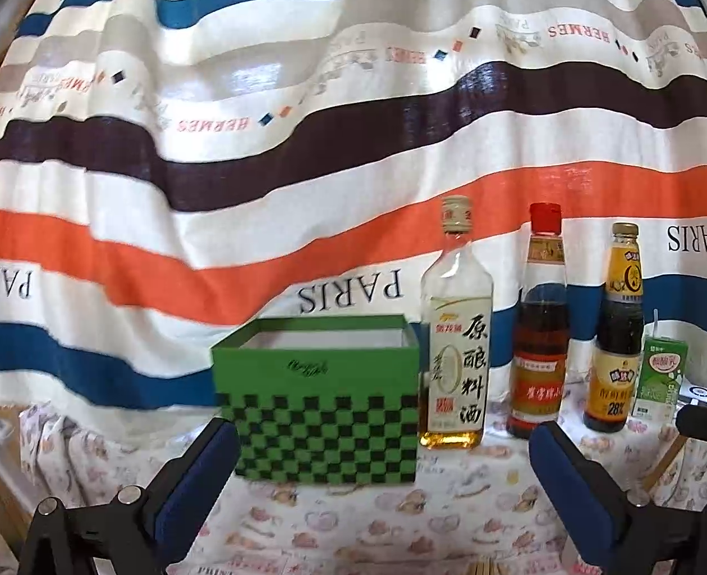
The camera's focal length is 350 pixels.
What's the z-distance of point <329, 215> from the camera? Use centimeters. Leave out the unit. 33.2
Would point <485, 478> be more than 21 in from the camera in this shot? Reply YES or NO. NO
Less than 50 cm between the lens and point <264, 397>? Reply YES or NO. YES
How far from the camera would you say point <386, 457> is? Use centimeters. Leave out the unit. 26.9
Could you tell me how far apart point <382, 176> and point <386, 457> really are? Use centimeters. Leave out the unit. 27.2
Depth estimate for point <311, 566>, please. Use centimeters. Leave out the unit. 30.1
